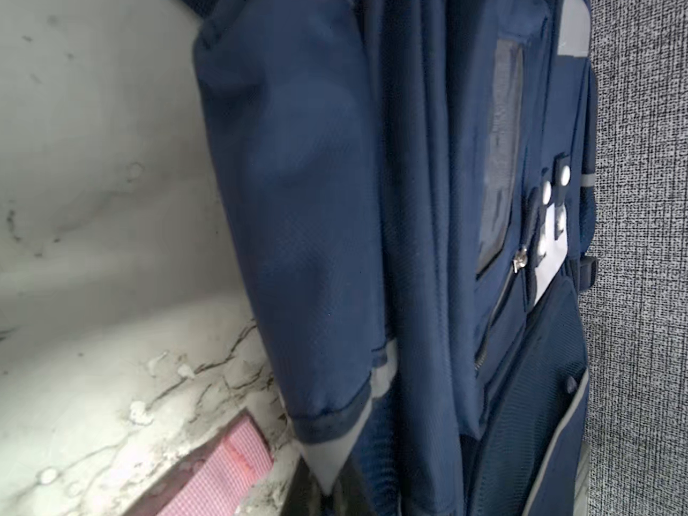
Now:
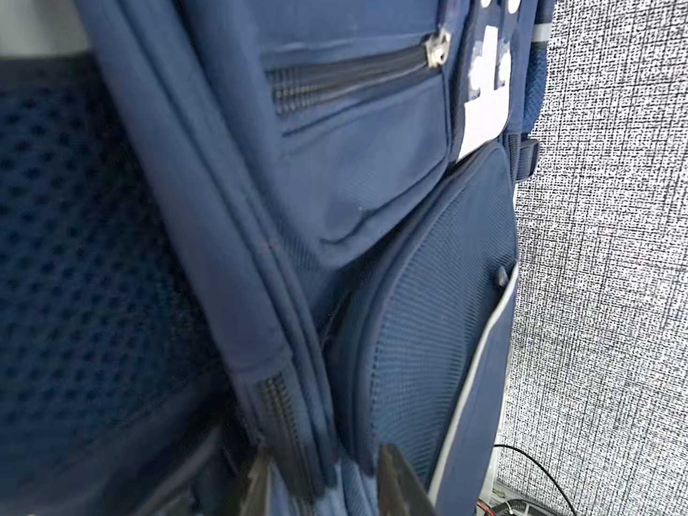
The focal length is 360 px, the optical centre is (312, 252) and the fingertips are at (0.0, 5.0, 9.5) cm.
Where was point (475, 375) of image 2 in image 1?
[545, 471]
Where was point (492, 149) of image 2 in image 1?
[559, 285]
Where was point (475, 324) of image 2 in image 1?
[543, 429]
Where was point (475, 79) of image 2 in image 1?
[542, 248]
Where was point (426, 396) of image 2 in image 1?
[505, 493]
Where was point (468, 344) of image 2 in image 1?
[538, 445]
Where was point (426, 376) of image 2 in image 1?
[504, 477]
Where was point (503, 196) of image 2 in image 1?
[568, 313]
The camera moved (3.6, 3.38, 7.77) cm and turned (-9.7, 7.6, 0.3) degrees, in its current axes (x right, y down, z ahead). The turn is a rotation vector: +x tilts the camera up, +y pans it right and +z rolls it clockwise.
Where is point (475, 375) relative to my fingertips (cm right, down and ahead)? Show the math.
Same point in image 1: (545, 471)
Lens distortion: small, but non-square pixels can throw off triangulation
Depth: about 17.2 cm
Right of the camera: about 7.8 cm
Down from the camera: about 5.5 cm
Offset = (right, down, depth) - fingertips = (7.8, 5.5, 17.2) - (0.0, 5.0, 9.5) = (7.8, 0.5, 7.7) cm
If I closed now, would that point be between the fingertips? no
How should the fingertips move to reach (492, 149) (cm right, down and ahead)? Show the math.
Same point in image 1: (559, 285)
Lens distortion: small, but non-square pixels can throw off triangulation
Depth: about 18.2 cm
Right of the camera: about 9.1 cm
Down from the camera: about -4.9 cm
Offset = (right, down, depth) - fingertips = (9.1, -4.9, 18.2) - (0.0, 5.0, 9.5) = (9.1, -9.9, 8.7) cm
If I closed now, would that point be between the fingertips? no
